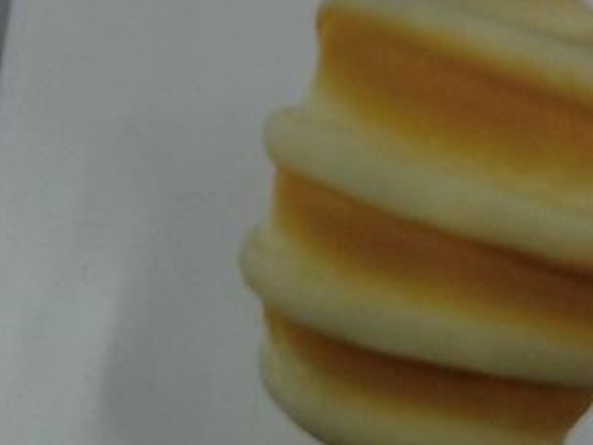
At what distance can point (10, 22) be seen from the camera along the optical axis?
173 millimetres

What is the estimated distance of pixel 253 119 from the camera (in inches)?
6.91

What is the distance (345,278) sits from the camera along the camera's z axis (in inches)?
4.29

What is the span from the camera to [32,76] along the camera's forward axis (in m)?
0.18

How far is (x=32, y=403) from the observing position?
0.20 meters

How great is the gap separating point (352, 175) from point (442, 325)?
0.02 m

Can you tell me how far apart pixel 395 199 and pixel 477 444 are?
3.3cm

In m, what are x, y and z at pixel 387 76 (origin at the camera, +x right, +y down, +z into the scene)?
(0.011, -0.018, 0.107)

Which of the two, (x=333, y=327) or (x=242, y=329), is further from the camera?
(x=242, y=329)

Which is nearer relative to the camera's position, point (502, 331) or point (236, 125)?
point (502, 331)

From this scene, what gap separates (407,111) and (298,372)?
3.5cm

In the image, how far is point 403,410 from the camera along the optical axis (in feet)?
0.37

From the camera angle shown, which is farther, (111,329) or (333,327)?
(111,329)

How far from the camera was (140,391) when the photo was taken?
198 mm

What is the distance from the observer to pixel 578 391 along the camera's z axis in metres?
0.11

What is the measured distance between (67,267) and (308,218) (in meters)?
0.09

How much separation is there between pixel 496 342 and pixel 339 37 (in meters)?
0.04

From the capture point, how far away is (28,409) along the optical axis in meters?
0.20

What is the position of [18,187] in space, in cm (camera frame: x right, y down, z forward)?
(-5.6, -0.7, 18.4)

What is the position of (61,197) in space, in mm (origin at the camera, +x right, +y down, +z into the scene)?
(-47, -5, 184)
